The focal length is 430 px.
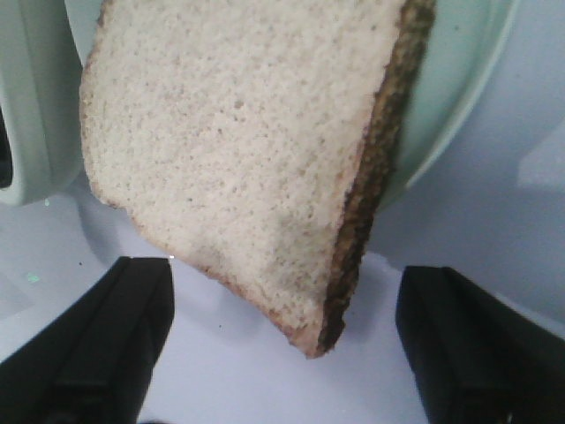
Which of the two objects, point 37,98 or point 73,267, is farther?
point 73,267

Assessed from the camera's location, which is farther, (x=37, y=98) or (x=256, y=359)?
(x=256, y=359)

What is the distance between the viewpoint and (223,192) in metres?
0.145

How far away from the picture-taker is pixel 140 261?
4.20 inches

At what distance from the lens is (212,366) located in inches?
9.51

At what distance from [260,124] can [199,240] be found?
0.162ft

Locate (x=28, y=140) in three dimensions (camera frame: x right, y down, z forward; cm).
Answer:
(-11.2, -2.3, 19.2)

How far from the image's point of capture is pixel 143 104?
166mm

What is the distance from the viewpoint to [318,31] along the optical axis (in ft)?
0.379

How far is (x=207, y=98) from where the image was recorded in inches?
5.74

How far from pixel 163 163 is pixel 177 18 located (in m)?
0.051

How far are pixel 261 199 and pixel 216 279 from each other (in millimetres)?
35

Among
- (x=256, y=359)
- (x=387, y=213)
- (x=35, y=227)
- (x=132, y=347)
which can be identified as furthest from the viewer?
(x=35, y=227)

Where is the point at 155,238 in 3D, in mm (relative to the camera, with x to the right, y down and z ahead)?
(-49, 18, 168)

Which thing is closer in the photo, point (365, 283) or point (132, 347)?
point (132, 347)

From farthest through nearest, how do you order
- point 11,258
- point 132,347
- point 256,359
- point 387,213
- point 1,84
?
point 11,258, point 256,359, point 1,84, point 387,213, point 132,347

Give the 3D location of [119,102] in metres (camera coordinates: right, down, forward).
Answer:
(-0.066, -0.036, 0.175)

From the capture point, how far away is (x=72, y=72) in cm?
20.6

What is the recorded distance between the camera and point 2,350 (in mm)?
545

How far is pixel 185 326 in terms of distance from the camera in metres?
0.247

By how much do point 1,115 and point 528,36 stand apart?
19.7 cm

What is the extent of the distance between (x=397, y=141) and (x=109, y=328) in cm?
8.3

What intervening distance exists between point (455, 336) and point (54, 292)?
36.6 cm
